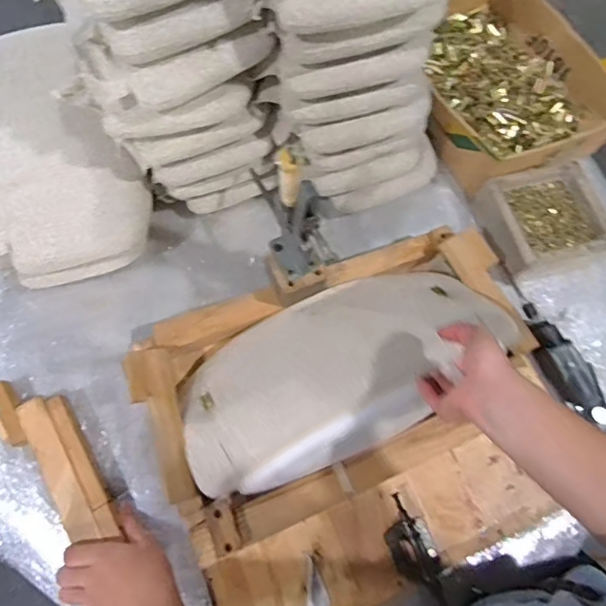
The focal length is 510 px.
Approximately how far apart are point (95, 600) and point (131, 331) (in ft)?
1.13

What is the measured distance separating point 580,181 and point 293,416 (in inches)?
25.03

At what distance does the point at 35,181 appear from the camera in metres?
0.71

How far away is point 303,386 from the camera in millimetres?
627

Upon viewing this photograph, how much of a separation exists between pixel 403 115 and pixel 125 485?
633 mm

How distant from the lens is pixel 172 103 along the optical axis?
57.5 cm

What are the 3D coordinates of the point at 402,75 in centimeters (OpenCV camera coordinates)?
(12.4, -28.7, 63.0)

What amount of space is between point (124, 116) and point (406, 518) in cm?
61.7

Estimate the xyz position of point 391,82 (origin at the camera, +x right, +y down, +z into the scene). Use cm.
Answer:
(11.1, -28.0, 63.4)

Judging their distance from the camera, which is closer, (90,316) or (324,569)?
(324,569)

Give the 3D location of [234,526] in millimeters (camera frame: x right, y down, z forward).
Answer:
(-84, 266, 633)

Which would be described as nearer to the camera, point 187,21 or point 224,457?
point 187,21

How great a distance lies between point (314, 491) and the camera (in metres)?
0.67

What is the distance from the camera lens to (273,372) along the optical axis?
0.66 metres

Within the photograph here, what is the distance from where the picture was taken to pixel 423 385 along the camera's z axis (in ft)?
2.02

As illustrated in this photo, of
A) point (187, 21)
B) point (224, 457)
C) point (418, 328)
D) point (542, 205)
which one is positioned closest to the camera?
point (187, 21)

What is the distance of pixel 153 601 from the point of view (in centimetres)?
55.8

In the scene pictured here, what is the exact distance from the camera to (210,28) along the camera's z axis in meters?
0.53

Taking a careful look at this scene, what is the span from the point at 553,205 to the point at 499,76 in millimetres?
280

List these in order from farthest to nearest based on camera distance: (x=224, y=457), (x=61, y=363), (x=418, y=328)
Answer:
(x=61, y=363) > (x=418, y=328) > (x=224, y=457)

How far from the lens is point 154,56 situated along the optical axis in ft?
1.75

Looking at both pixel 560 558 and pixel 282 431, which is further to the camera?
pixel 560 558

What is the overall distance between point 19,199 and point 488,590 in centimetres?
81.4
